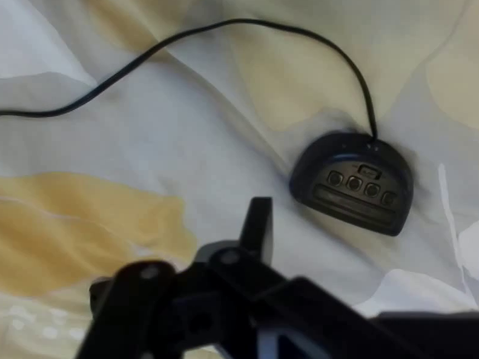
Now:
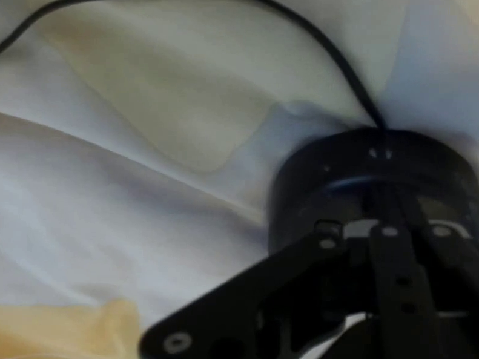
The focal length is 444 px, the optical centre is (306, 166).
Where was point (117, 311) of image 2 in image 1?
[173, 204]
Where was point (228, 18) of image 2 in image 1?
[322, 57]
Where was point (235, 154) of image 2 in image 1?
[293, 126]
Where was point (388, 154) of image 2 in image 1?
[376, 148]
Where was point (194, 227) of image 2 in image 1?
[252, 161]
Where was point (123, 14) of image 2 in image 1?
[272, 36]
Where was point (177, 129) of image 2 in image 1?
[269, 102]
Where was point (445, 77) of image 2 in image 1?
[413, 121]
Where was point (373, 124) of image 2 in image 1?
[371, 134]
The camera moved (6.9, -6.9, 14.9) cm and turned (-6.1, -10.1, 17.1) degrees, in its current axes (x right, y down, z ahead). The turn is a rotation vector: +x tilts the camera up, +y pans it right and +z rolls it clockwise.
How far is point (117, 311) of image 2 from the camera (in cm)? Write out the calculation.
In image 1: (173, 204)
Lens distortion: small
Corrected for the turn = (173, 204) rotated by (6.1, 10.1, -17.1) degrees = (264, 181)
Disparity in x = 264 - 117 = 147 px
Pixels from centre = 264 - 306 = -42 px
Depth = (focal length * move right - pixels from centre * move ahead) / disparity = (444 * 6.9 - (-42) * 14.9) / 147 = (3063.6 - (-625.8)) / 147 = 3689.4 / 147 = 25.1 cm
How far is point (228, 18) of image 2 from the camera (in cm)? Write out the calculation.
In image 1: (322, 57)
Lens distortion: small
Corrected for the turn = (322, 57) rotated by (6.1, 10.1, -17.1) degrees = (360, -8)
Disparity in x = 360 - 228 = 132 px
Pixels from centre = 360 - 306 = 54 px
Depth = (focal length * move right - pixels from centre * move ahead) / disparity = (444 * 6.9 - 54 * 14.9) / 132 = (3063.6 - 804.6) / 132 = 2259 / 132 = 17.1 cm
